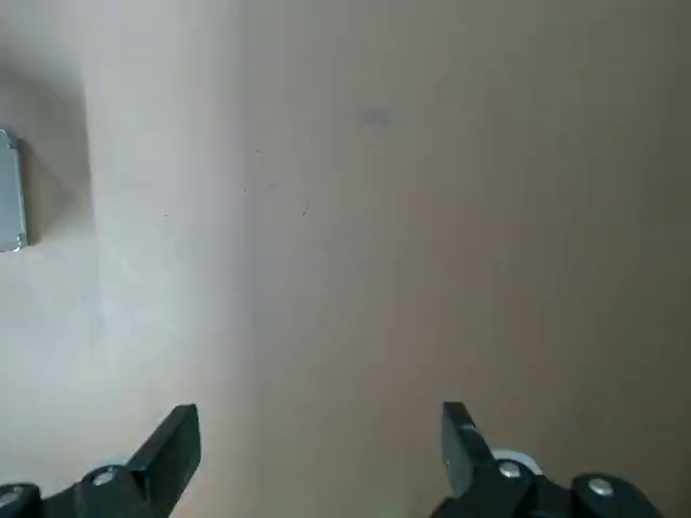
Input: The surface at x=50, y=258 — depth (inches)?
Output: The camera is 23.3 inches from the surface at x=50, y=258.
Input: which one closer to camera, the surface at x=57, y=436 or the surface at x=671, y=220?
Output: The surface at x=671, y=220 is closer.
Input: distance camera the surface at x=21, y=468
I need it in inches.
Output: The surface at x=21, y=468 sits about 25.7 inches away.
